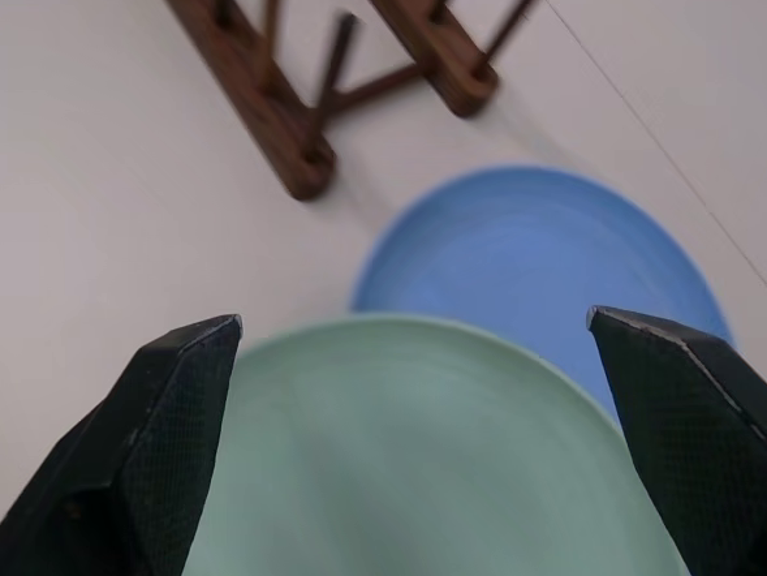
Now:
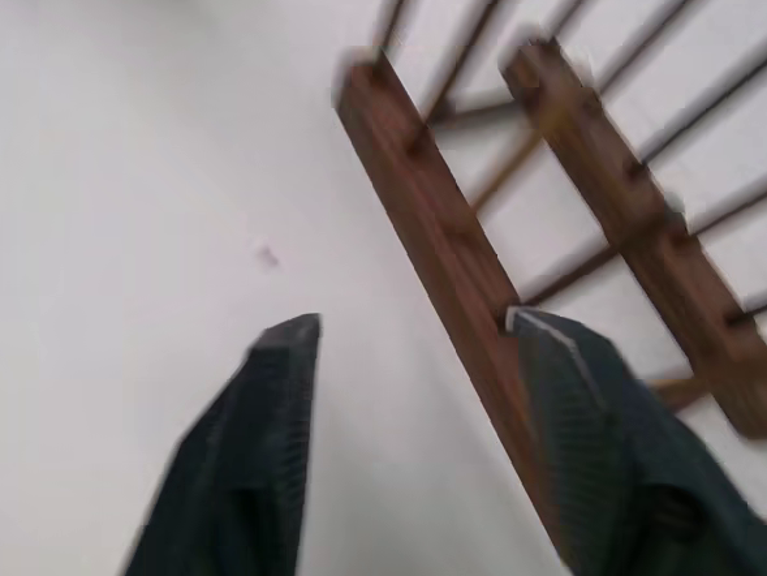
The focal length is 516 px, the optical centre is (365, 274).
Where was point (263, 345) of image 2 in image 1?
on the gripper
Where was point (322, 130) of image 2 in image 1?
out of view
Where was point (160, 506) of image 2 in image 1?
on the gripper
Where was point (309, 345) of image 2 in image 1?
on the gripper
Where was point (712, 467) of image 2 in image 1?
on the gripper
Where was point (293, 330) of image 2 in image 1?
on the gripper
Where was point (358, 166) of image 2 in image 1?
out of view
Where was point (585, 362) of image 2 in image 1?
on the gripper
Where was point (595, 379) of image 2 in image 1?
on the gripper
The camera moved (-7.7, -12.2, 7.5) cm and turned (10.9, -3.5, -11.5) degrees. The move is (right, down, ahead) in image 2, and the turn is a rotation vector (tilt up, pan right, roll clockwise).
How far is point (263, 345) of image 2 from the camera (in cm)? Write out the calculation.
Same point in image 1: it moves with the camera, so can't triangulate
Depth ≈ 8.1 cm
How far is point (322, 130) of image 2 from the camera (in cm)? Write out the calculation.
Same point in image 1: out of view, so can't triangulate
Depth ≈ 22.0 cm
